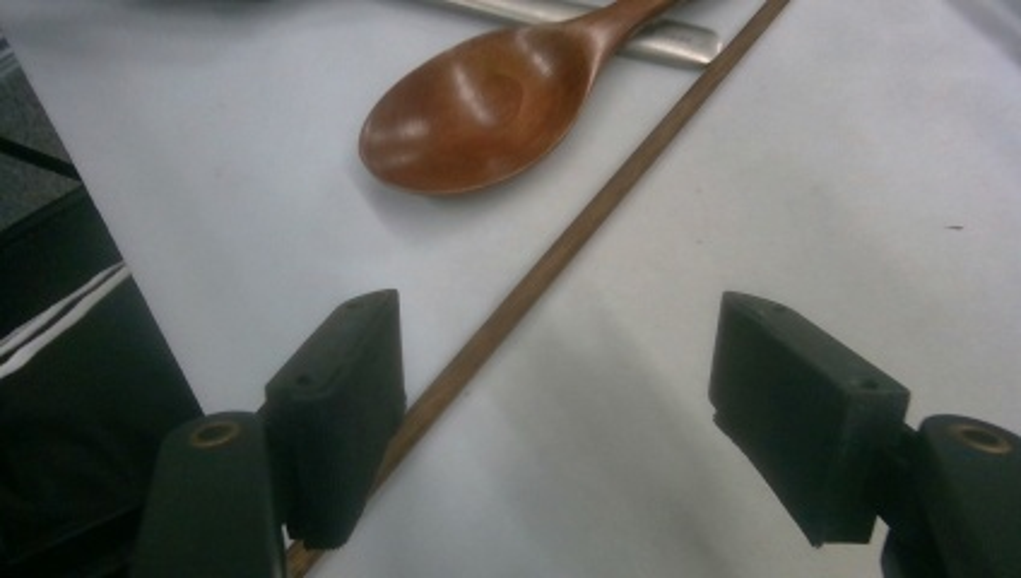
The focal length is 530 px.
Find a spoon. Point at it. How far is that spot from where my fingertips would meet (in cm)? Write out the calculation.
Where the fingertips would meet: at (551, 320), depth ≈ 11.2 cm
Spoon: at (470, 119), depth ≈ 13.1 cm
Forward = object depth - fingertip depth = 13.1 - 11.2 = 1.9 cm
Right of the fingertips ≈ -1.9 cm
Down from the fingertips ≈ -4.9 cm
Straight-line distance = √(forward² + right² + down²) = √(1.9² + (-1.9)² + (-4.9)²) = 5.6 cm
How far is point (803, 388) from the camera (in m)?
0.070
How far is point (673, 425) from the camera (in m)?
0.131
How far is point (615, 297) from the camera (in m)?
0.138
